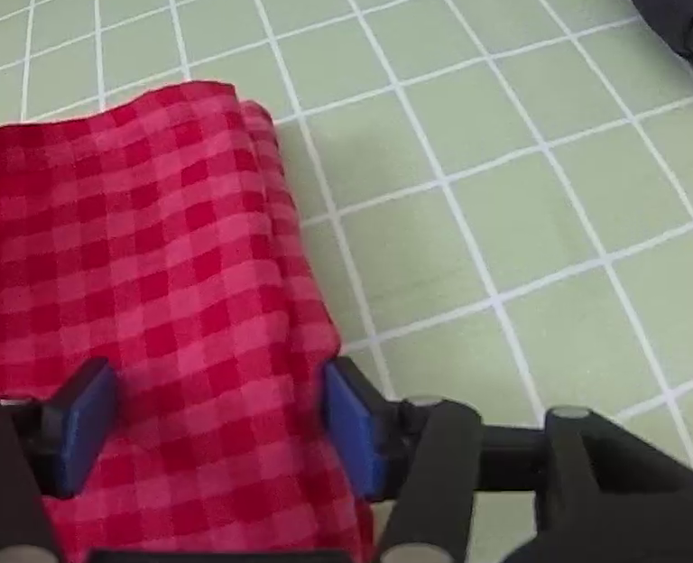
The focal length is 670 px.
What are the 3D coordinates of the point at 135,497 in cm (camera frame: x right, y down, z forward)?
(-4.3, 4.7, 13.4)

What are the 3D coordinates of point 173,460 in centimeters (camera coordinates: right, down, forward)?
(-3.6, 3.9, 13.7)

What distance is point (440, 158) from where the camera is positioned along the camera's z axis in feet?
0.74

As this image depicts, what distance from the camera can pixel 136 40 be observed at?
0.28 m

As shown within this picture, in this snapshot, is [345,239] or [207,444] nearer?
[207,444]

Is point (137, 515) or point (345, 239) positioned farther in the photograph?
point (345, 239)

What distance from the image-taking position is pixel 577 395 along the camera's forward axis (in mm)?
180

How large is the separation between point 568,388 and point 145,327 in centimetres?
11.6

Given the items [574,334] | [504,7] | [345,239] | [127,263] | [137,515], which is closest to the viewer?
[137,515]

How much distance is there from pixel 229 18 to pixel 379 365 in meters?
0.17

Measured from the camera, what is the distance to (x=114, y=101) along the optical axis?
260mm

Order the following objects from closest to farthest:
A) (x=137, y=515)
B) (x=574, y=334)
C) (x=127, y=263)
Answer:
(x=137, y=515)
(x=127, y=263)
(x=574, y=334)

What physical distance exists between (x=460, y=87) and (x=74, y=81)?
0.549 feet

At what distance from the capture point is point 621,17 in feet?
0.81

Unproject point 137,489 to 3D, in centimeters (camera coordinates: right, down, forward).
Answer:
(-4.3, 4.6, 13.5)

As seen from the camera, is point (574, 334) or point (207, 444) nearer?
point (207, 444)

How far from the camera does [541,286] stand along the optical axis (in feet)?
0.65

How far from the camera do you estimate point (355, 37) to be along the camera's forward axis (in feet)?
0.85

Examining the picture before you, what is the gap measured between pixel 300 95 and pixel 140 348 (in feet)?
0.44

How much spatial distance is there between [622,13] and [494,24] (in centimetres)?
5.7

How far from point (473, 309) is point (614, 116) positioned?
9.3 cm

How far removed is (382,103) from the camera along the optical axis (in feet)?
0.79

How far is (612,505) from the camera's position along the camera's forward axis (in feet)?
0.22
